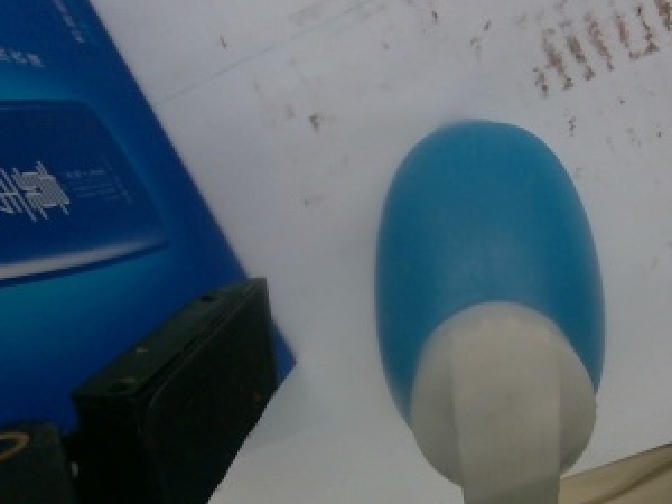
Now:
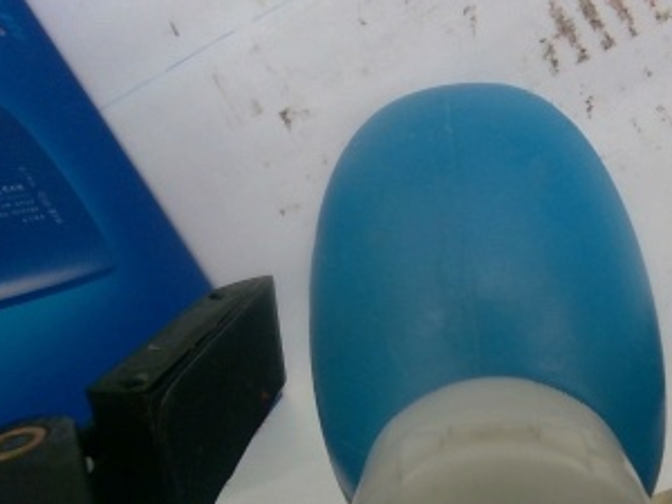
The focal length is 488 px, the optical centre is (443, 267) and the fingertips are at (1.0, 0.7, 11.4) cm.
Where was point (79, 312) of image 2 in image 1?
[144, 277]
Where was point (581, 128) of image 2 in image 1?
[560, 155]
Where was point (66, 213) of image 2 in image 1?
[134, 195]
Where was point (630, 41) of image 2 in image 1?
[607, 74]
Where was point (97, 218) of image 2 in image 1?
[155, 200]
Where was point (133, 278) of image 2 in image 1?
[181, 253]
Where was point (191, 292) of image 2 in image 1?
[224, 268]
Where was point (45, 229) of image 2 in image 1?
[120, 207]
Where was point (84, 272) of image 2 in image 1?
[146, 244]
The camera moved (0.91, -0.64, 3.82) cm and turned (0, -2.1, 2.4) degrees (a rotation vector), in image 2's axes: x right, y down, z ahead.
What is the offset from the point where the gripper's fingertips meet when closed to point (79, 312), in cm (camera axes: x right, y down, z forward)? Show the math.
Match in image 1: (144, 277)
Lens distortion: small
With the camera's turn undone = (144, 277) rotated by (0, 2.1, -2.4) degrees = (169, 289)
Parallax in x = 169 - 79 = 90 px
Pixels from centre = 169 - 443 = -274 px
Depth = (focal length · move right - pixels from centre · move ahead) / parallax = (488 · 0.91 - (-274) · 3.82) / 90 = (444.08 - (-1046.68)) / 90 = 1490.76 / 90 = 16.6 cm
Right of the camera = (x - centre x) · depth / focal length = (79 - 443) · 16.6 / 488 = -12.4 cm
Down from the camera = (y - centre y) · depth / focal length = (312 - 267) · 16.6 / 488 = 1.5 cm
Offset = (right, down, depth) - fingertips = (-12.4, 1.5, 16.6) - (1.0, 0.7, 11.4) = (-13.4, 0.8, 5.2) cm
Between the fingers? no
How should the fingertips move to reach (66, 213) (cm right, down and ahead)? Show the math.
Match in image 1: (134, 195)
Lens distortion: small
With the camera's turn undone = (134, 195) rotated by (0, 2.1, -2.4) degrees = (156, 209)
Parallax in x = 156 - 66 = 90 px
Pixels from centre = 156 - 443 = -287 px
Depth = (focal length · move right - pixels from centre · move ahead) / parallax = (488 · 0.91 - (-287) · 3.82) / 90 = (444.08 - (-1096.34)) / 90 = 1540.42 / 90 = 17.1 cm
Right of the camera ≈ -13.4 cm
Down from the camera ≈ -1.9 cm
Offset = (right, down, depth) - fingertips = (-13.4, -1.9, 17.1) - (1.0, 0.7, 11.4) = (-14.4, -2.6, 5.7) cm
Between the fingers? no
